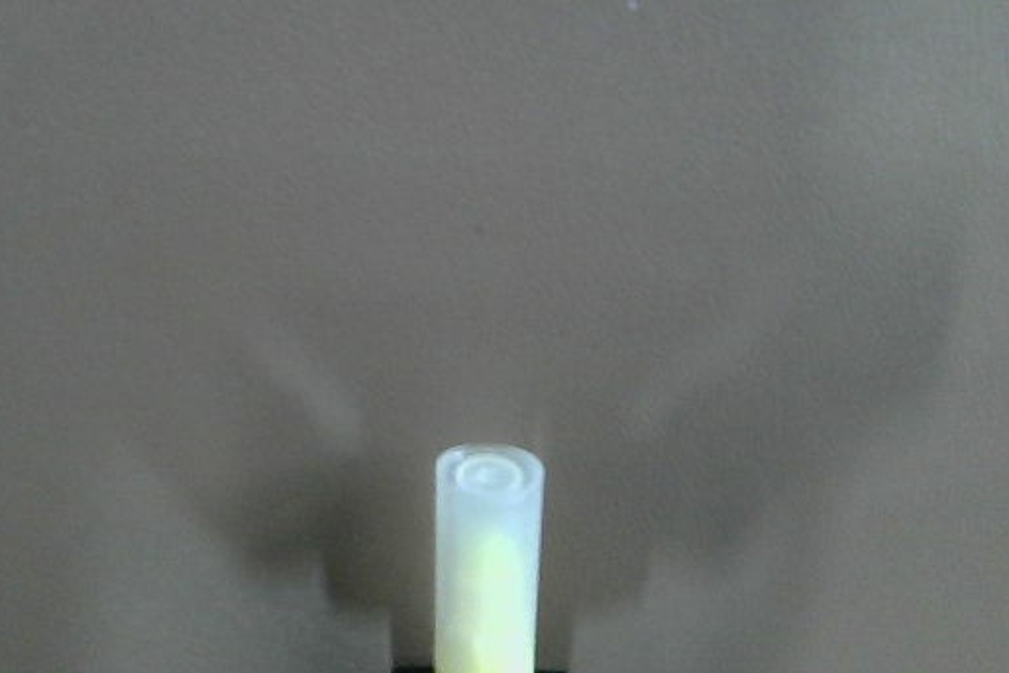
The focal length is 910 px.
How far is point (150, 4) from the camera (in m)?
0.125
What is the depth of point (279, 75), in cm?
12.8
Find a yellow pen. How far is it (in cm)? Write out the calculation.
Pixel: (487, 591)
Edges: (434, 575), (538, 575)
Apparent span = 538 - 434 = 104 px
Physical span ≈ 1.6 cm
Distance = focal length * physical span / apparent span = 910 * 1.6 / 104 = 14.0 cm
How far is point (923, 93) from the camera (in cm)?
13.0
